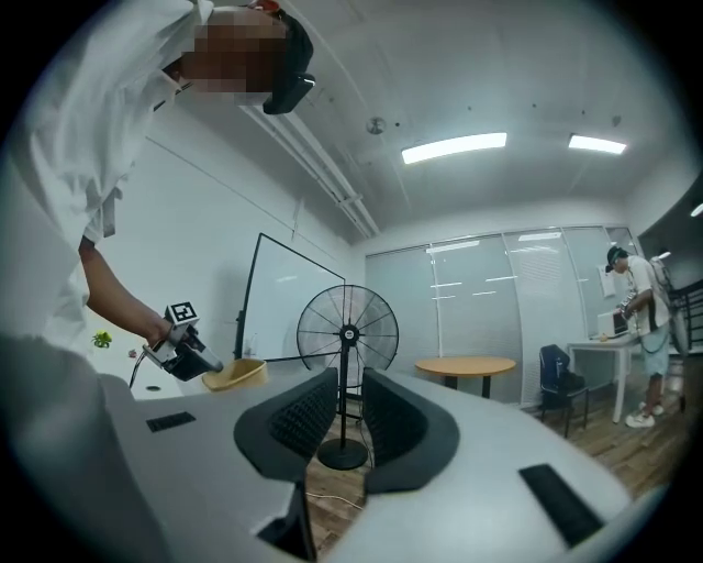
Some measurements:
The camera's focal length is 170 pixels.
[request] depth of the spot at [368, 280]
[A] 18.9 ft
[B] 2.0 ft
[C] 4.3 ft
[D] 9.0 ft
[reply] D
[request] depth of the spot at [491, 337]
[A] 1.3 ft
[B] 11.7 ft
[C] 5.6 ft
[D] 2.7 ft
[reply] C
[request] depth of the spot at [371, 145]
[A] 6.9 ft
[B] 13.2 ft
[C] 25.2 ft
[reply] A
